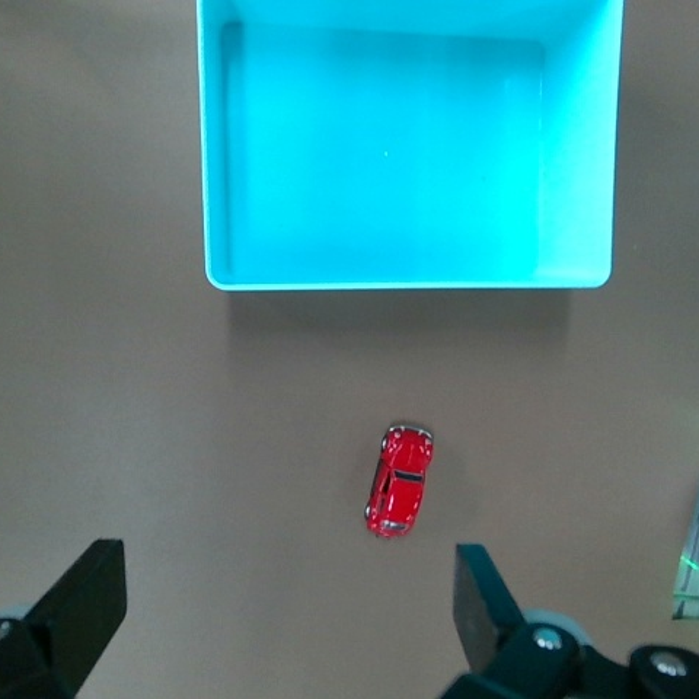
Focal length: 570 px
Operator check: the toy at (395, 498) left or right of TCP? The answer is right.
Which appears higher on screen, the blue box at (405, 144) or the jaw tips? In the photo, the blue box at (405, 144) appears higher than the jaw tips.
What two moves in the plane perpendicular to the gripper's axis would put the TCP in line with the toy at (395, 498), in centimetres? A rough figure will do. It's 7 centimetres right and 11 centimetres down in the gripper's frame.
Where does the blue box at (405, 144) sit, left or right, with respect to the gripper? From what I can see, right.
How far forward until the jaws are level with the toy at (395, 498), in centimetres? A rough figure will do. About 33 centimetres, forward only.
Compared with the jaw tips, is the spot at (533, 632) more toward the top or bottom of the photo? The spot at (533, 632) is nearer the bottom of the photo than the jaw tips.
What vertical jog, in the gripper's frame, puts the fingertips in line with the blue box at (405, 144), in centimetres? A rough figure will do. You'd move 21 centimetres up.
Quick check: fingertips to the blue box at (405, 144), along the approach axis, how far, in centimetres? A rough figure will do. 37 centimetres more.
